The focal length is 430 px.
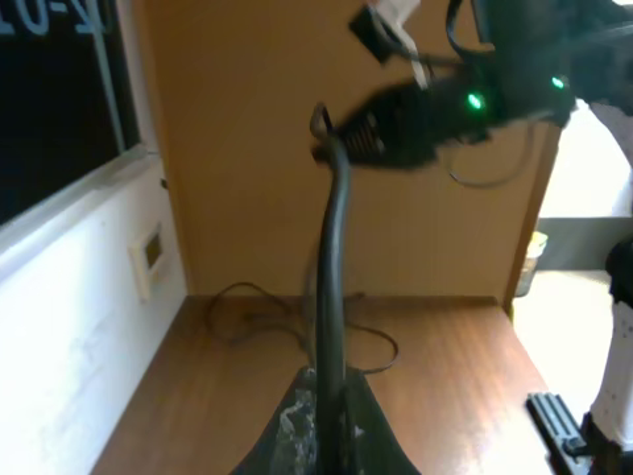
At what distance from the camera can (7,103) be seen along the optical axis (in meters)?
0.570

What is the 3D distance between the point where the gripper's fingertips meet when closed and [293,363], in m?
0.830

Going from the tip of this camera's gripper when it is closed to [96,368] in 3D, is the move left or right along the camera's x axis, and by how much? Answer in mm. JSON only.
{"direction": "left", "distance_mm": 352}

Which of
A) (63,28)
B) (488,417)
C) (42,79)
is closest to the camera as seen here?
(42,79)

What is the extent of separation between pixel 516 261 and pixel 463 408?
42.7 cm

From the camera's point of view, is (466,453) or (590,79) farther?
(466,453)

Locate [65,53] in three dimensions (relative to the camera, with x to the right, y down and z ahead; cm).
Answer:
(-39.6, -29.1, 69.2)

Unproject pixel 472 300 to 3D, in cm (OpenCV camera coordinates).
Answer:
(40.5, 16.2, 108.8)

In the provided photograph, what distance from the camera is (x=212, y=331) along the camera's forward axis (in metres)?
0.986

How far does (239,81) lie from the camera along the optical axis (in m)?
0.879

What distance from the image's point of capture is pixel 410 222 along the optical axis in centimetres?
100.4

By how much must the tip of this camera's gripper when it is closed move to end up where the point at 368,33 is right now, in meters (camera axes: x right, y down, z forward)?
(0.036, -0.190, 0.231)

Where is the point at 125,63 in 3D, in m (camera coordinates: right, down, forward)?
(-0.386, -0.352, 0.886)

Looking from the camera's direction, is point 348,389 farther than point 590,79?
No

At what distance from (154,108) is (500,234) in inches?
32.71

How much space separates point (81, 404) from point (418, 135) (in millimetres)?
634

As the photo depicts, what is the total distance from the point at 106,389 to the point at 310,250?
1.712ft

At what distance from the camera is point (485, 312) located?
1.040 m

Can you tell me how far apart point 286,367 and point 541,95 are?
0.721 m

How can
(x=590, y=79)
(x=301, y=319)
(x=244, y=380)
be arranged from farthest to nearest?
(x=301, y=319)
(x=244, y=380)
(x=590, y=79)

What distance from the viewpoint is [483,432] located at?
28.57 inches

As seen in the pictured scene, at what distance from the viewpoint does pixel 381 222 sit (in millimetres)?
1008

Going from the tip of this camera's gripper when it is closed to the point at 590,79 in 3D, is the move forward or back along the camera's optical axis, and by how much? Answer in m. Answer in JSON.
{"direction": "forward", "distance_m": 0.207}

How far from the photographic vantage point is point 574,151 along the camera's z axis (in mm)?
2513

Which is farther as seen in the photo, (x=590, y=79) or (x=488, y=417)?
(x=488, y=417)

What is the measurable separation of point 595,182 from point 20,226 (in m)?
2.965

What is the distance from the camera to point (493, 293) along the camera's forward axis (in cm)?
109.0
